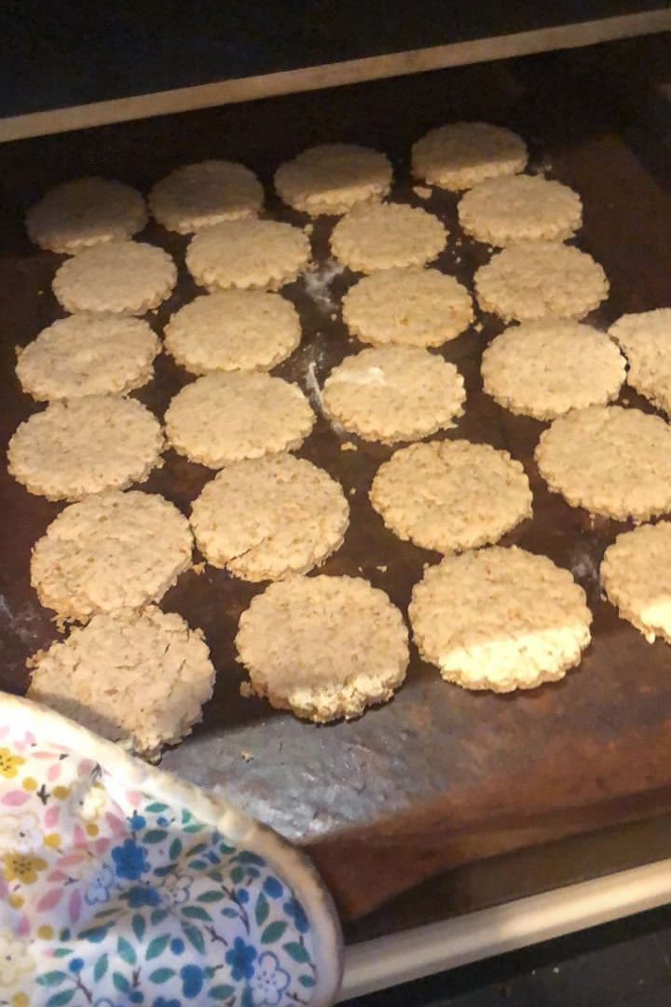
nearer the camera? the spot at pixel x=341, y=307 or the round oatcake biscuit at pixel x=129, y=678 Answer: The round oatcake biscuit at pixel x=129, y=678.
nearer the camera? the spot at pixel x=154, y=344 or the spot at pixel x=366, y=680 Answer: The spot at pixel x=366, y=680.
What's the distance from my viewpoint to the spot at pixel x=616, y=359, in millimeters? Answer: 596 mm.
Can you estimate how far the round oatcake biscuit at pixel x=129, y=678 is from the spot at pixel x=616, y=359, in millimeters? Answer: 243 mm.
